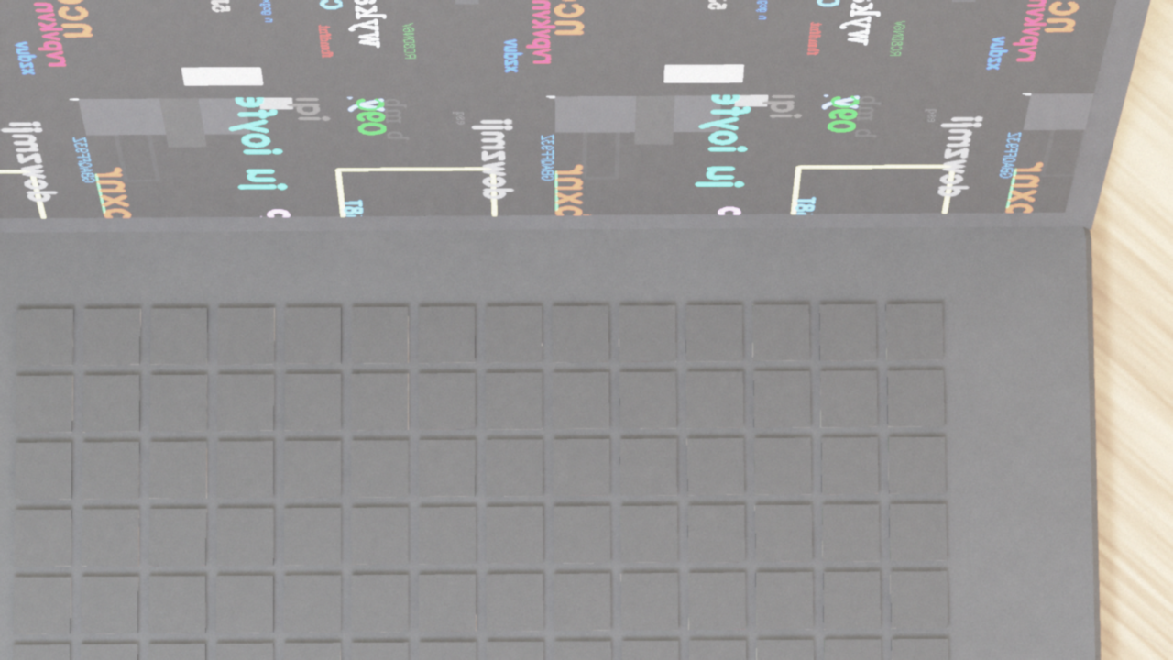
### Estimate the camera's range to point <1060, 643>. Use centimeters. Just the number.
106.1

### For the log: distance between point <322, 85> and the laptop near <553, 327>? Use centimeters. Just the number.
11.2

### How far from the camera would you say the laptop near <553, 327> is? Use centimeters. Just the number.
107.0

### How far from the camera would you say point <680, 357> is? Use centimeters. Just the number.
107.0

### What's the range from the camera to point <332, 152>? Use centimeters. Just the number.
103.3

